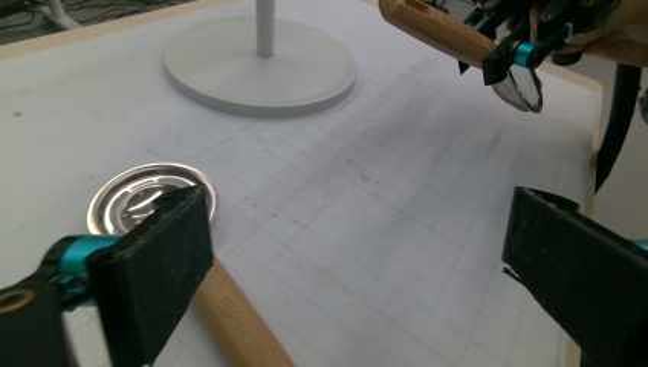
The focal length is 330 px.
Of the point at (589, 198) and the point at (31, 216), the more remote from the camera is the point at (589, 198).
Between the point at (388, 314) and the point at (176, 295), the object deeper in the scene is the point at (388, 314).
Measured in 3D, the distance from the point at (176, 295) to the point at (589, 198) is 35 centimeters.
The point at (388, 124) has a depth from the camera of 33 centimeters.
